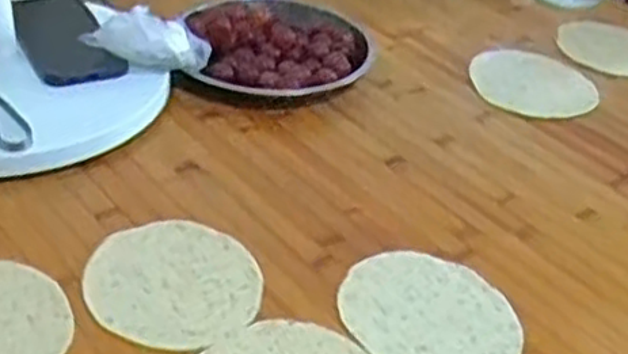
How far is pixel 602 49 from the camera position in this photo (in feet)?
3.483

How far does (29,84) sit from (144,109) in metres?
0.105

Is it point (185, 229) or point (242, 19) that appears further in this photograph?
point (242, 19)

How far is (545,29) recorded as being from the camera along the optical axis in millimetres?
1100

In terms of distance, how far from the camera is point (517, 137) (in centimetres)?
87.0

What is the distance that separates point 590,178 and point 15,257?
0.511 meters

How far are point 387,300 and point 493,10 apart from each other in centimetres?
60.2

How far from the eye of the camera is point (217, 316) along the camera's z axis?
0.628 metres

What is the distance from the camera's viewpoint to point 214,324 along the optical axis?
621 mm

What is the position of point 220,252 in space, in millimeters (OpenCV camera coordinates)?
(-73, 60, 684)

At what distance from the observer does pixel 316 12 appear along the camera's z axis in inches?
40.07

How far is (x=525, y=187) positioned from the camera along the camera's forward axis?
2.616ft

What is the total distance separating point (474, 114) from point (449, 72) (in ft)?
0.294

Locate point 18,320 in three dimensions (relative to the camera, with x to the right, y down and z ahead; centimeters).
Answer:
(-20.7, 10.1, 61.1)

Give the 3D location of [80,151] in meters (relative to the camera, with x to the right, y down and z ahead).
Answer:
(-0.202, -0.022, 0.760)

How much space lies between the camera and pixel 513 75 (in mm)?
955

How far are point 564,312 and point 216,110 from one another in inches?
15.73

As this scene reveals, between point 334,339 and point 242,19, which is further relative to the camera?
point 242,19

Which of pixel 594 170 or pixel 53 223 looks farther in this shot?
pixel 594 170

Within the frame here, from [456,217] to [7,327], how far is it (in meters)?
0.375

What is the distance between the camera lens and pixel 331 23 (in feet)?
3.327

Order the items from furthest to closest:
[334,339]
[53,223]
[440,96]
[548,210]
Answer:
[440,96]
[548,210]
[53,223]
[334,339]

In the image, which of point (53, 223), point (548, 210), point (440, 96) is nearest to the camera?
point (53, 223)
